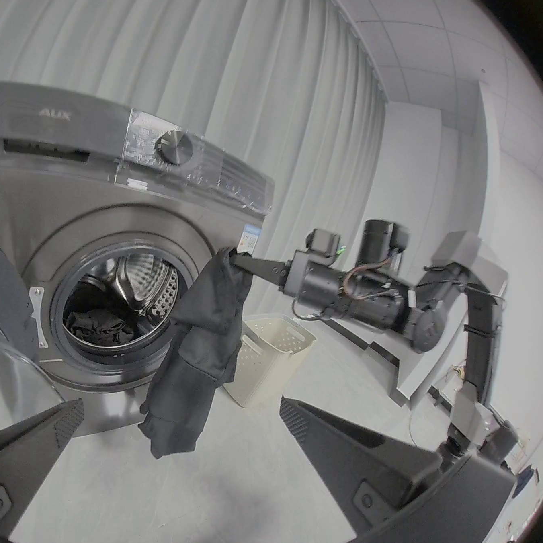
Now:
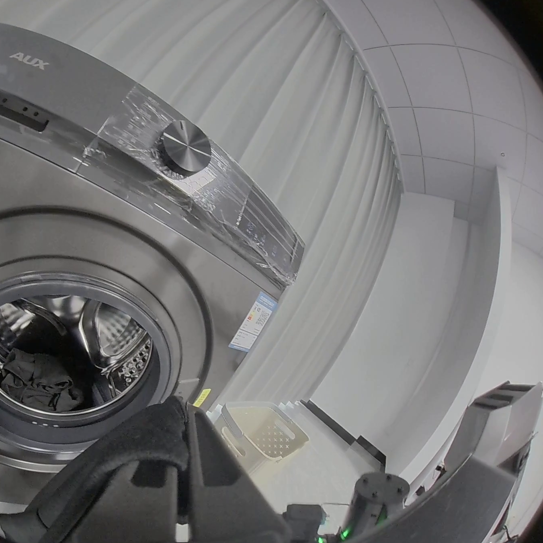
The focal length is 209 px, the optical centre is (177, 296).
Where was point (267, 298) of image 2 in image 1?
[251, 227]
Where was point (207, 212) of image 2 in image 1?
[197, 183]
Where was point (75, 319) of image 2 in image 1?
[111, 276]
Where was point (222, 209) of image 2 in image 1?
[206, 178]
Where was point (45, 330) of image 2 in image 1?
[89, 293]
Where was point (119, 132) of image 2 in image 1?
[133, 150]
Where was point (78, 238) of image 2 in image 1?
[123, 220]
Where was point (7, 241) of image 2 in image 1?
[80, 234]
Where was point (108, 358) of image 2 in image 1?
[141, 301]
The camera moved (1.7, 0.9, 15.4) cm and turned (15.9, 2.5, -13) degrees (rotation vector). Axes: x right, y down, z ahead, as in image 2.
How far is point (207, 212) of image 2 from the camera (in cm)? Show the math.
In image 1: (197, 183)
Lens distortion: too large to triangulate
Estimated depth ~ 23.3 cm
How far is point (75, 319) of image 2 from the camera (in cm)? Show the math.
In image 1: (111, 276)
Lens distortion: too large to triangulate
Estimated depth ~ 51.3 cm
